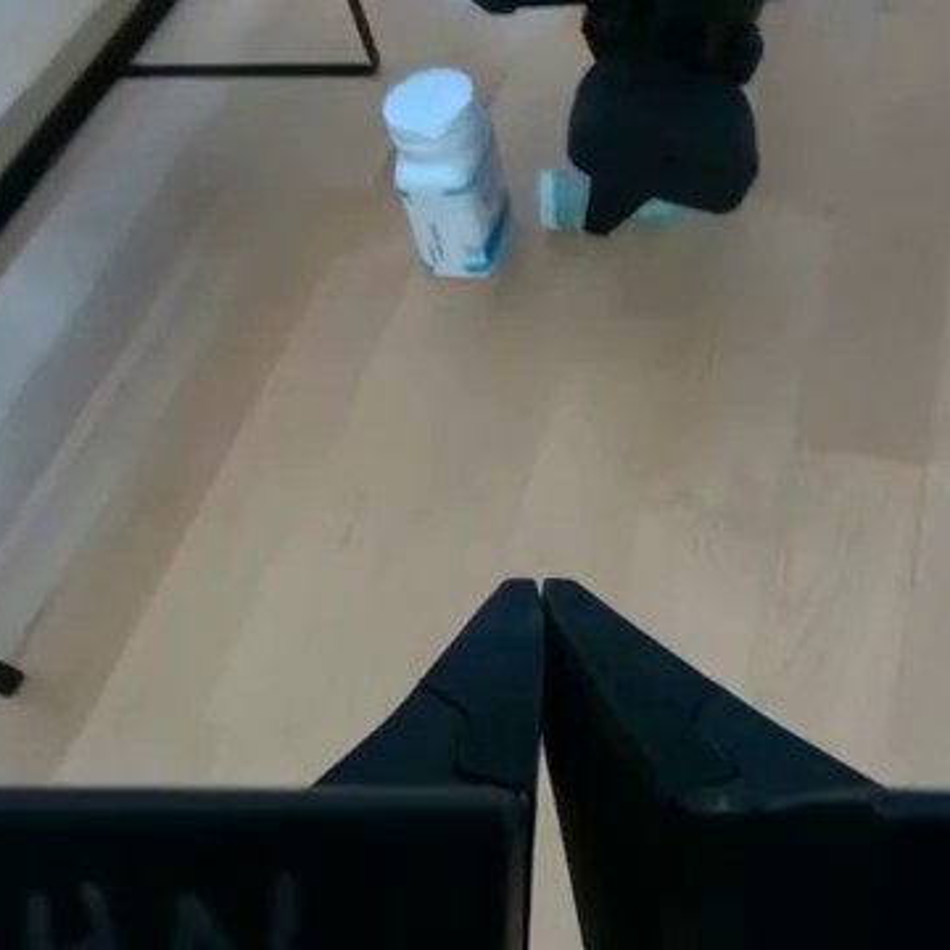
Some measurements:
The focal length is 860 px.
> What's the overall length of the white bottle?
9 cm
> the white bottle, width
5 cm
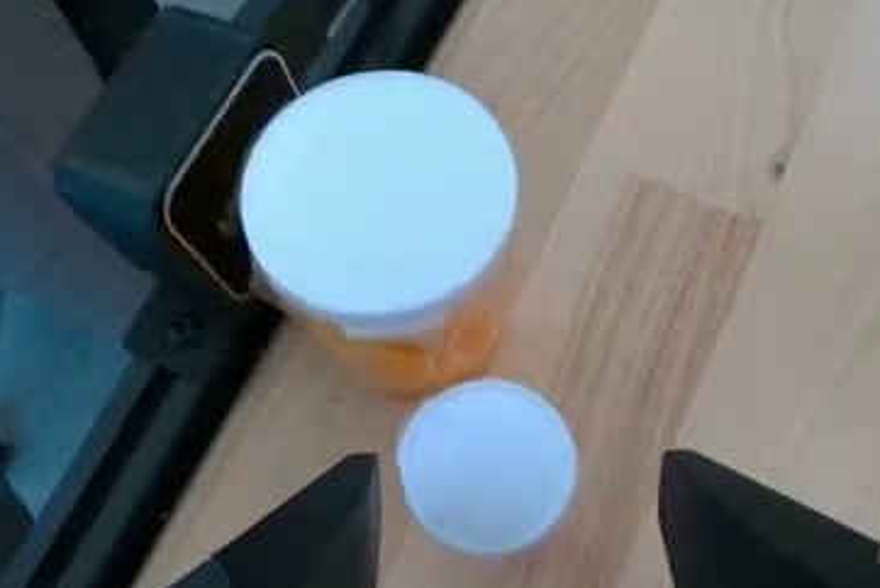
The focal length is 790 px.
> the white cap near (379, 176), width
4 cm
